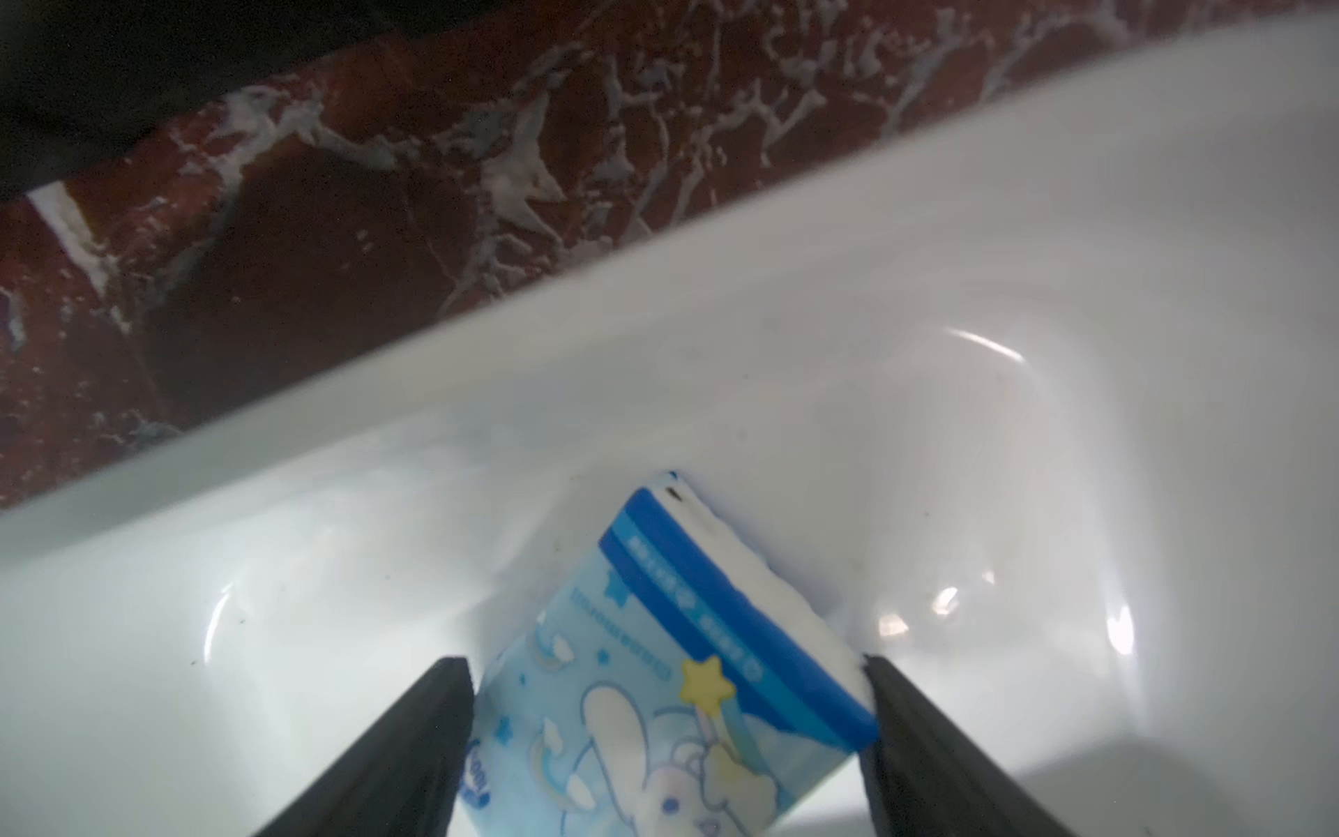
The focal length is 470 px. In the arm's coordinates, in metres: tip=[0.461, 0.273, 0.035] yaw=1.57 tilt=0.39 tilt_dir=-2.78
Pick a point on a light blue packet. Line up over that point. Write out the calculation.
Light blue packet: at (652, 688)
Going straight down, the gripper lands at: (660, 679)
Offset right in the picture ≈ 0.000 m
Offset up in the picture ≈ 0.007 m
Picture right, in the arm's axes = (cos(yaw), sin(yaw)) = (cos(1.57), sin(1.57)) = (0.001, 1.000)
Picture up, in the arm's axes = (-sin(yaw), cos(yaw)) = (-1.000, 0.001)
Move = offset right · picture right + offset up · picture up = 0.000 · (0.001, 1.000) + 0.007 · (-1.000, 0.001) = (-0.007, 0.000) m
New position = tip + move = (0.461, 0.273) + (-0.007, 0.000) = (0.454, 0.273) m
Distance to move = √((-0.007)² + 0.000²) = 0.007 m
Lined up before the move (within 0.02 m)? 0.007 < 0.02, so yes
